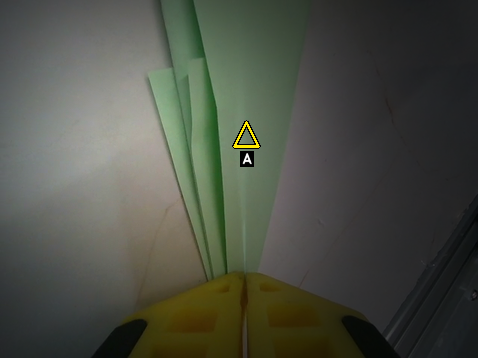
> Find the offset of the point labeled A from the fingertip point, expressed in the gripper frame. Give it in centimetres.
0.0 centimeters right, 4.6 centimeters up, 1.3 centimeters forward
